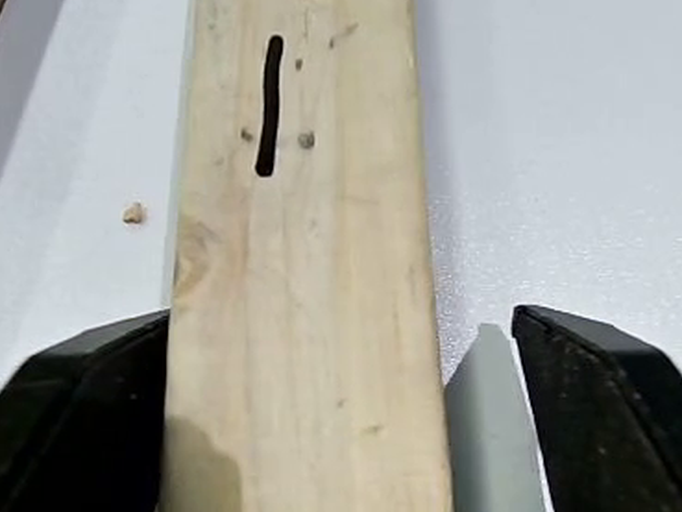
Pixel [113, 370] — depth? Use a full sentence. In this image, the depth of pixel [113, 370] is roughly 0.08 m.
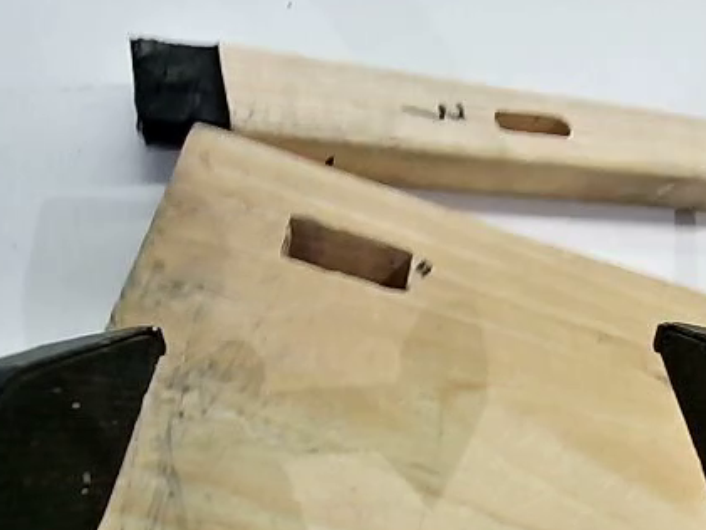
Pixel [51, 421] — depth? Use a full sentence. In this image, the depth of pixel [51, 421] is roughly 0.07 m.
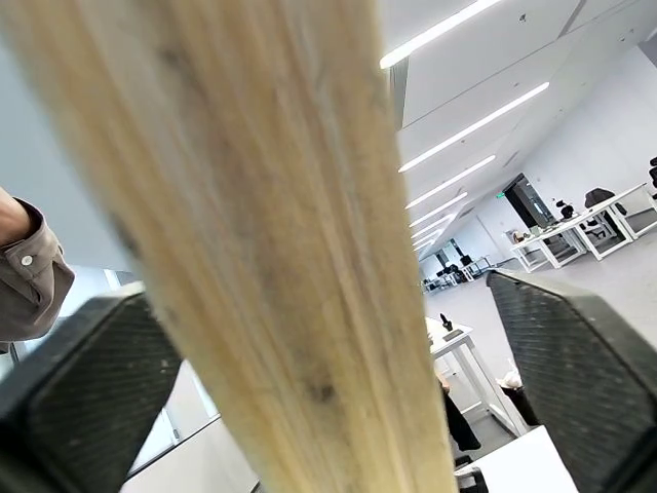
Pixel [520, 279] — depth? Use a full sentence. In this image, the depth of pixel [520, 279] is roughly 0.08 m.
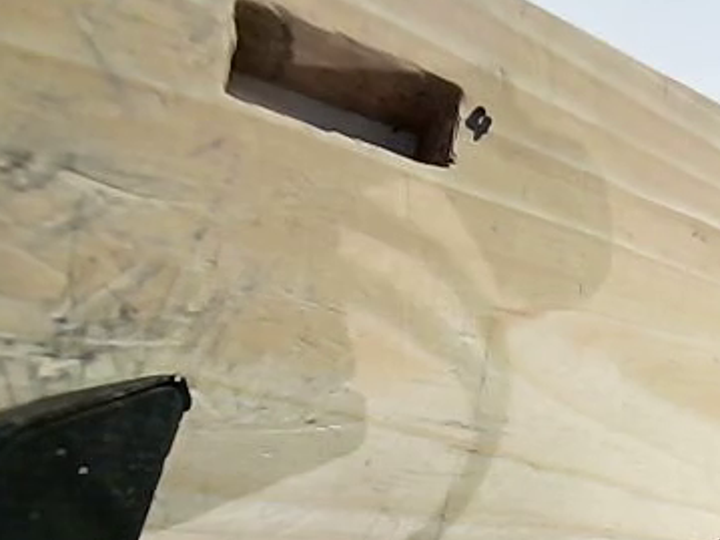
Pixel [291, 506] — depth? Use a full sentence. In this image, the depth of pixel [291, 506] is roughly 0.11 m.
